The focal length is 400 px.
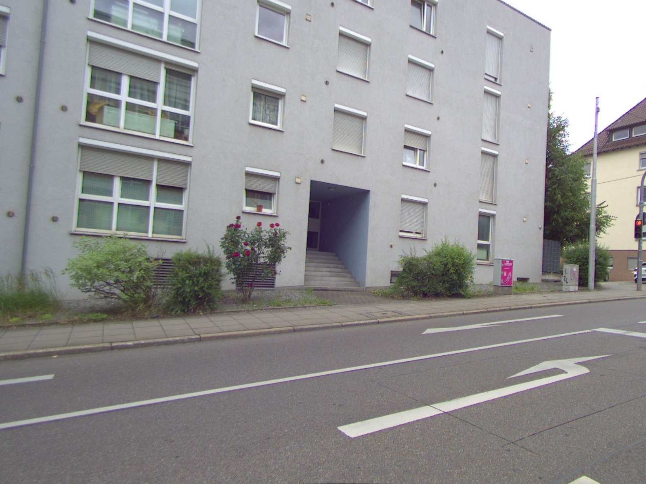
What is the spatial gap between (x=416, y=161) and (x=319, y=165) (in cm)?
469

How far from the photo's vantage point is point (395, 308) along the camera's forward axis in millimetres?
10276

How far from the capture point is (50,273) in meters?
10.4

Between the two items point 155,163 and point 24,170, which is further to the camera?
point 155,163

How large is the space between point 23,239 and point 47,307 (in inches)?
87.0

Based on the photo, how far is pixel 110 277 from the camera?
9227mm

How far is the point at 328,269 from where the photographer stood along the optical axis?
15.2 metres

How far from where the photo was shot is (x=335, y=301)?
11078 millimetres

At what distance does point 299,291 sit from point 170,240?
4.11 metres

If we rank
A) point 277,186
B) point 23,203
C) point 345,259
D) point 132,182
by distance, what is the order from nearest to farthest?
point 23,203
point 132,182
point 277,186
point 345,259

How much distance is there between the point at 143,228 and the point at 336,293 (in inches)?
236

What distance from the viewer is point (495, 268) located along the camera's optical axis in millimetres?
14276

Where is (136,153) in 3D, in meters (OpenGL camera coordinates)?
(-5.21, 2.40, -11.52)

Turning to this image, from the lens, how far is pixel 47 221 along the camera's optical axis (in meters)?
10.5

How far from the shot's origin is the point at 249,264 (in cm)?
1281

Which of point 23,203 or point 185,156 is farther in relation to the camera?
point 185,156

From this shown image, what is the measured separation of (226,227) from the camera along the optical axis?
11.2m

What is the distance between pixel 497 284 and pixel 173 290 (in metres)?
10.9

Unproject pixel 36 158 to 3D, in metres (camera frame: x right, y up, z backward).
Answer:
(-7.09, 1.99, -10.35)

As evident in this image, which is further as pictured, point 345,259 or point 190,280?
point 345,259

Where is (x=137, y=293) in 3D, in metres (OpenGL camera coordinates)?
(-4.11, -1.11, -9.08)

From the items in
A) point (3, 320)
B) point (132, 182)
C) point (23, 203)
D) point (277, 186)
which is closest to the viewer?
point (3, 320)

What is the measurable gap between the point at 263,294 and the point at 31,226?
597 centimetres
